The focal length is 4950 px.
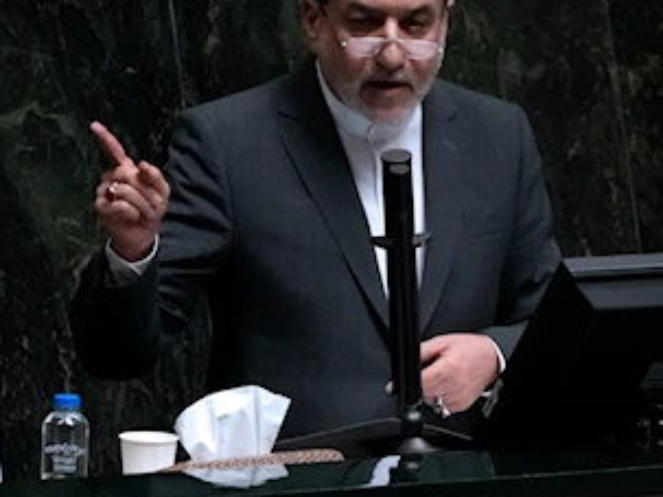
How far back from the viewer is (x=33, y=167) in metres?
10.8

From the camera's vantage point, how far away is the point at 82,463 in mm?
7913

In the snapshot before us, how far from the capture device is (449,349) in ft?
25.6

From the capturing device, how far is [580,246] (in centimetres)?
1176

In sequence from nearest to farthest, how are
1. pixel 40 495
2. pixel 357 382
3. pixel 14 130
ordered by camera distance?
pixel 40 495
pixel 357 382
pixel 14 130

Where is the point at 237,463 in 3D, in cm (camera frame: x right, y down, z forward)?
(-11, 26, 601)

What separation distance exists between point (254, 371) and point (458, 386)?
0.61 meters

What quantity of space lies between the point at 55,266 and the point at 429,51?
9.11 ft

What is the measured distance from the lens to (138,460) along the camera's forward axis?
701cm

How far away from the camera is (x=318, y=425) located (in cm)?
815

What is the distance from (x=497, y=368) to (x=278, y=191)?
591 millimetres

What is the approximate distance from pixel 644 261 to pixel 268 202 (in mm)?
2106

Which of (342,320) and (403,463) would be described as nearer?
(403,463)

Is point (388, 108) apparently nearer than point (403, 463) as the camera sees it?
No

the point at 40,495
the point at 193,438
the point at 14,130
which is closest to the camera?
the point at 40,495

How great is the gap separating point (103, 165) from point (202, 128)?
8.59 feet

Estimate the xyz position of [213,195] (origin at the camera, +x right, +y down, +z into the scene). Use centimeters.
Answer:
(-20, -9, 830)

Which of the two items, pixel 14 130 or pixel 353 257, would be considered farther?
pixel 14 130

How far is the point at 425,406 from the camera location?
7.35 meters

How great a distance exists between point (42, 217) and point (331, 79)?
253 centimetres

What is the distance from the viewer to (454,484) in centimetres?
529

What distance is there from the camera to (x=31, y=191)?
10844mm

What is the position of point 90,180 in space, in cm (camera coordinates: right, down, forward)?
(-53, -15, 1096)
